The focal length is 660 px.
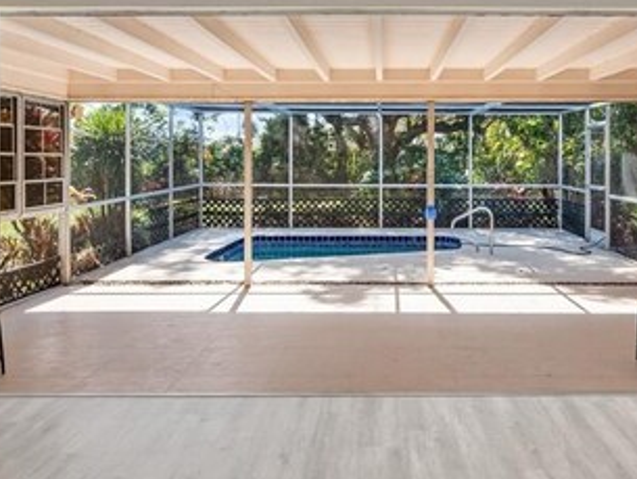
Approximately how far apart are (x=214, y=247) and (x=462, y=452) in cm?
714

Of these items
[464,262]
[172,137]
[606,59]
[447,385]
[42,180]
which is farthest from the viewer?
[172,137]

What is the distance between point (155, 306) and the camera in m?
6.33

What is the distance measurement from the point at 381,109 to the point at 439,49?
5643 millimetres

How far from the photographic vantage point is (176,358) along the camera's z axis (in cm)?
470

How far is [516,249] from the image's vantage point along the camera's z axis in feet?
31.9

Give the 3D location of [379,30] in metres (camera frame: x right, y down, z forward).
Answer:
(0.44, -1.53, 4.64)

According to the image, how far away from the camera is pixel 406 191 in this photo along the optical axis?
38.0ft

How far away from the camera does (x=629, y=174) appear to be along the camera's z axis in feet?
28.9

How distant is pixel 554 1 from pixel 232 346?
127 inches

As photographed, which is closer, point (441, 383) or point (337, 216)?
point (441, 383)

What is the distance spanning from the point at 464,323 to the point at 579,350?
103cm

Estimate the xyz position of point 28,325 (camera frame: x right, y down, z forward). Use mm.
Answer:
(-2447, 698, 5750)

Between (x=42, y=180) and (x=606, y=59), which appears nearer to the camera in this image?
(x=606, y=59)

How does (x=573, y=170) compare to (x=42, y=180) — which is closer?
(x=42, y=180)

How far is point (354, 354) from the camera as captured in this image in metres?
4.75

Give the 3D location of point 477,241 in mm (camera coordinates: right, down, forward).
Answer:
(2493, 6, 10314)

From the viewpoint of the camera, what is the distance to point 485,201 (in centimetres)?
1175

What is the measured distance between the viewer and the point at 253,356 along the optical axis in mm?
4716

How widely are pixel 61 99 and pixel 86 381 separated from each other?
13.5 ft

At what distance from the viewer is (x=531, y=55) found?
5.94 metres

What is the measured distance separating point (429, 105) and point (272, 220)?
5.09 metres

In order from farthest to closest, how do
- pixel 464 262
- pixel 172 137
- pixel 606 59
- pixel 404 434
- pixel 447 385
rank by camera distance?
pixel 172 137
pixel 464 262
pixel 606 59
pixel 447 385
pixel 404 434
